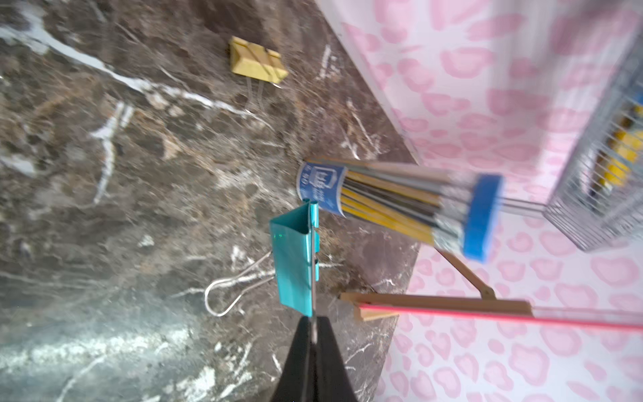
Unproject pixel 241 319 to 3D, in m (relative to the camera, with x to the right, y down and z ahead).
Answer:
(-0.088, 0.135, 0.273)

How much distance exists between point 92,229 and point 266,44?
214 millimetres

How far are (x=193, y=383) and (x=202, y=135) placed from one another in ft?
0.804

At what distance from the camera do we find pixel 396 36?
316 mm

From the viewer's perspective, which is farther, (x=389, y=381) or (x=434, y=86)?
(x=389, y=381)

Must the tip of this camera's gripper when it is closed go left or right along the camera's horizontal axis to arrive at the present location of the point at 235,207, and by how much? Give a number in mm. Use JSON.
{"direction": "left", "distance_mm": 84}

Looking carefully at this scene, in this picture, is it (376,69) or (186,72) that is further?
(376,69)

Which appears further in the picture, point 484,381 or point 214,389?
point 484,381

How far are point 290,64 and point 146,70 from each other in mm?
142

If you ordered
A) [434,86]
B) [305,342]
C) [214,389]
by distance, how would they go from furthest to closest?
[434,86], [214,389], [305,342]

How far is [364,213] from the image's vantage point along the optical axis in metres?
0.237

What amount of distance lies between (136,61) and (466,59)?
380 millimetres

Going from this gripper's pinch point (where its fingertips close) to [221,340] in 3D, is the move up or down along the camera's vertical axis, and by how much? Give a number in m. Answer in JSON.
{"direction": "down", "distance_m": 0.100}

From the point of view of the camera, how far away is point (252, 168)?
9.65 inches

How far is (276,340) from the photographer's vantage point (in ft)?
1.063

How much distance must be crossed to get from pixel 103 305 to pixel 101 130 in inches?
4.94

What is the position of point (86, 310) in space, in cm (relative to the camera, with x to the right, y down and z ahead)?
(-17.1, 7.7, 16.8)

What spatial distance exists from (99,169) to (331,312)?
15.11 inches

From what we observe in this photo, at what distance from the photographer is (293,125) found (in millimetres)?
274

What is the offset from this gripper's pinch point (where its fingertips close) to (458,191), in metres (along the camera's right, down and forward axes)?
(0.112, -0.057, 0.079)

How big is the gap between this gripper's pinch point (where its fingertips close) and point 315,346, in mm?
22

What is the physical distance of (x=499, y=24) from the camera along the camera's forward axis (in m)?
0.258

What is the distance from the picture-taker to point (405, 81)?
15.26 inches

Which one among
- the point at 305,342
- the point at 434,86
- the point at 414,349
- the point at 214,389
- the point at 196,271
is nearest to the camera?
the point at 305,342

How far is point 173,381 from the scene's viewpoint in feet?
0.746

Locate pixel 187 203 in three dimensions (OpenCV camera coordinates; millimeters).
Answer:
(-115, 2, 205)

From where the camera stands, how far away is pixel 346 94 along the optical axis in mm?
331
